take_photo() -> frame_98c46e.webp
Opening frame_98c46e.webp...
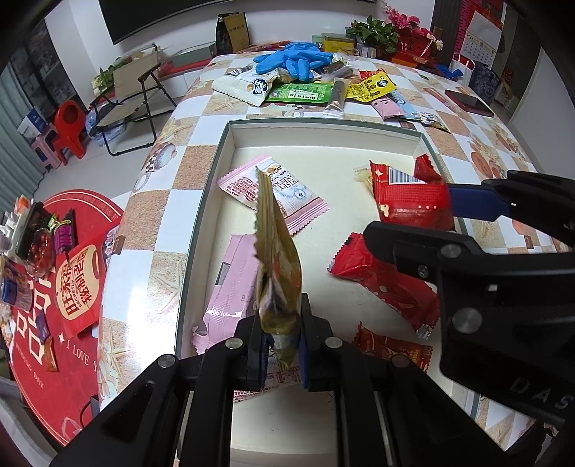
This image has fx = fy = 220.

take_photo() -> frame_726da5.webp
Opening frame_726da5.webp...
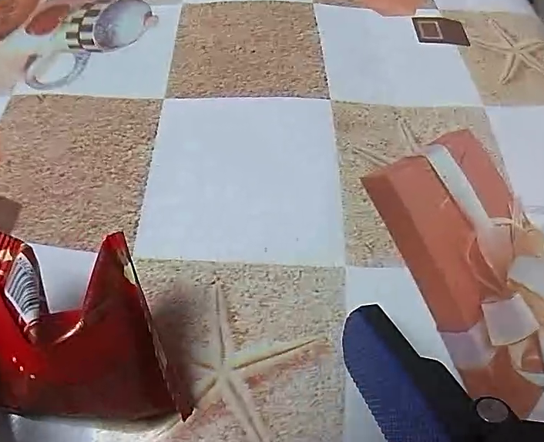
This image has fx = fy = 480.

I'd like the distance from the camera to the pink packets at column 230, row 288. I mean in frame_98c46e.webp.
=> roughly 4.9 in
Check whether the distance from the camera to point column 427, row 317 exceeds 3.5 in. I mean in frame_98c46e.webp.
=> yep
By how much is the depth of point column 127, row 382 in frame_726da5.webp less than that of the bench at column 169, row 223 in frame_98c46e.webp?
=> 2.8 in
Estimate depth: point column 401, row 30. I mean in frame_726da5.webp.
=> roughly 7.0 in
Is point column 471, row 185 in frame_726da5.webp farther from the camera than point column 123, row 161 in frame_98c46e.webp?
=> nope
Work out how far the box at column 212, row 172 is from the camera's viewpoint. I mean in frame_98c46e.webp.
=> roughly 5.9 in
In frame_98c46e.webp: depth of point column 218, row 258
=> roughly 6.0 in
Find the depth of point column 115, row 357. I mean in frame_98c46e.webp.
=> roughly 4.6 in
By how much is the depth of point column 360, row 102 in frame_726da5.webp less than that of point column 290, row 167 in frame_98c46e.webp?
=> 1.2 in
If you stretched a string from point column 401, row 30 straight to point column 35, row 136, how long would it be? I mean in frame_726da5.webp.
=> roughly 5.7 in
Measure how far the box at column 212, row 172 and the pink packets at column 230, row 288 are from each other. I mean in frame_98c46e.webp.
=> roughly 3.3 in
